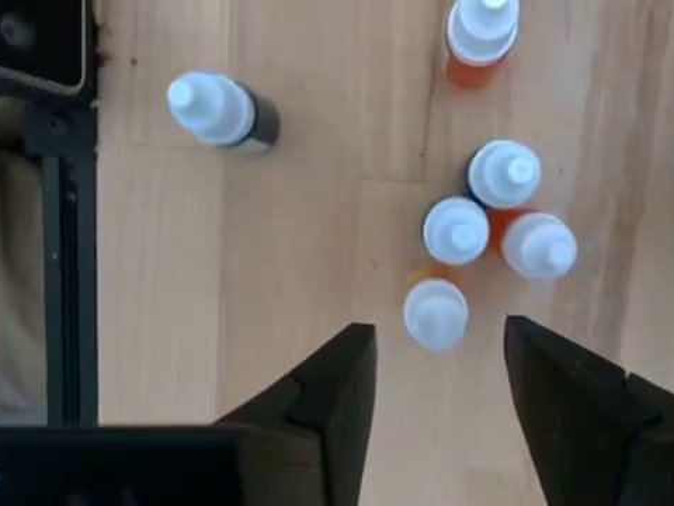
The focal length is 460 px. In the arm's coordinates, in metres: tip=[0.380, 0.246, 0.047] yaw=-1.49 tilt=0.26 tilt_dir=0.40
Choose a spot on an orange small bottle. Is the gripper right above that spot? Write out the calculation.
Orange small bottle: pixel (482, 26)
Going straight down, the gripper lands at: (442, 327)
Error right in the image ≈ 0.008 m
Error up in the image ≈ 0.072 m
Image right, in the arm's axes = (cos(yaw), sin(yaw)) = (cos(-1.49), sin(-1.49)) = (0.081, -0.997)
Image up, in the arm's axes = (-sin(yaw), cos(yaw)) = (0.997, 0.081)
Move = error right × image right + error up × image up = 0.008 × (0.081, -0.997) + 0.072 × (0.997, 0.081) = (0.072, -0.002) m
Target = tip + move = (0.380, 0.246) + (0.072, -0.002) = (0.452, 0.244) m
Length of the move = √(0.072² + (-0.002)²) = 0.072 m
Lined up (within 0.02 m)? 0.072 ≥ 0.02, so no
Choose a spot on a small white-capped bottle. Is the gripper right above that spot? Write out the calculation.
Small white-capped bottle: pixel (232, 118)
Going straight down, the gripper lands at: (442, 327)
Error right in the image ≈ -0.055 m
Error up in the image ≈ 0.053 m
Image right, in the arm's axes = (cos(yaw), sin(yaw)) = (cos(-1.49), sin(-1.49)) = (0.081, -0.997)
Image up, in the arm's axes = (-sin(yaw), cos(yaw)) = (0.997, 0.081)
Move = error right × image right + error up × image up = -0.055 × (0.081, -0.997) + 0.053 × (0.997, 0.081) = (0.048, 0.059) m
Target = tip + move = (0.380, 0.246) + (0.048, 0.059) = (0.428, 0.305) m
Length of the move = √(0.048² + 0.059²) = 0.076 m
Lined up (within 0.02 m)? 0.076 ≥ 0.02, so no
